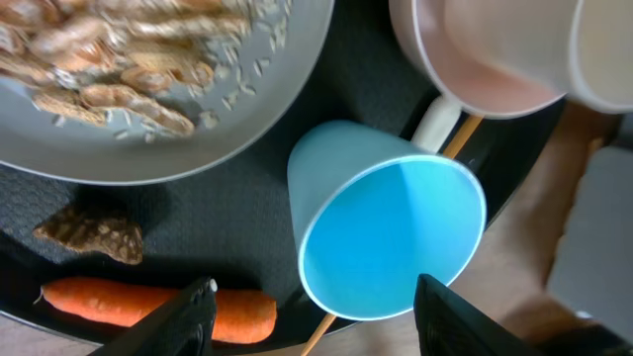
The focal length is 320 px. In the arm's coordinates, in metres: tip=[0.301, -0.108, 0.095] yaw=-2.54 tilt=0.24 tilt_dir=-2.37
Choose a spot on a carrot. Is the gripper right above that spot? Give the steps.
Carrot: at (109, 302)
Going straight down, the gripper lands at: (273, 166)
Error right in the image ≈ -0.097 m
Error up in the image ≈ -0.068 m
Image right, in the arm's axes = (cos(yaw), sin(yaw)) = (cos(-2.54), sin(-2.54)) = (-0.824, -0.566)
Image up, in the arm's axes = (-sin(yaw), cos(yaw)) = (0.566, -0.824)
Move = error right × image right + error up × image up = -0.097 × (-0.824, -0.566) + (-0.068) × (0.566, -0.824) = (0.041, 0.111) m
Goal = tip + move = (0.301, -0.108) + (0.041, 0.111) = (0.342, 0.003) m
Distance to move = √(0.041² + 0.111²) = 0.118 m
Lined up (within 0.02 m)? 0.118 ≥ 0.02, so no
